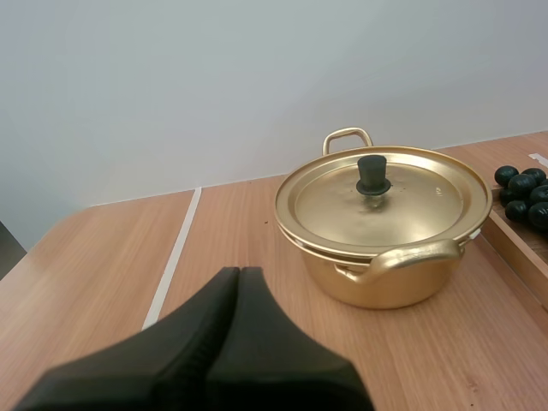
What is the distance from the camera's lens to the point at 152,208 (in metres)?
0.47

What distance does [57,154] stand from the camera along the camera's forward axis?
46.3 cm

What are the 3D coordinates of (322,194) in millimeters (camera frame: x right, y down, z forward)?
(36, -8, 281)

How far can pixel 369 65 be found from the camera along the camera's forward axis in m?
0.41

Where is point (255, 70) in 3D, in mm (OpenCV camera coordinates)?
(-30, -165, 409)

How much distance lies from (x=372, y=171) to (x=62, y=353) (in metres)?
0.30

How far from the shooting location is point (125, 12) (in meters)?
0.37

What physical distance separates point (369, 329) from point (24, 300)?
1.158 ft

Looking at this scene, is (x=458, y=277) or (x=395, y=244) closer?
(x=395, y=244)

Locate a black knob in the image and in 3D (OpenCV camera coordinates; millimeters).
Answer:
[372, 175], at (72, -23, 261)

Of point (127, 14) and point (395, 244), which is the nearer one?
point (395, 244)

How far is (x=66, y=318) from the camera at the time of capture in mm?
315

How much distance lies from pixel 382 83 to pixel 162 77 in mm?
277

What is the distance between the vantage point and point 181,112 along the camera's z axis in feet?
1.43

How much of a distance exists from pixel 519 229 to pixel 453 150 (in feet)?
0.64

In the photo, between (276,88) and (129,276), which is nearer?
(129,276)

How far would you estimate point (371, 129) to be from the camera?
0.46m

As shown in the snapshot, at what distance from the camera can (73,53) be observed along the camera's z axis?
1.278 feet
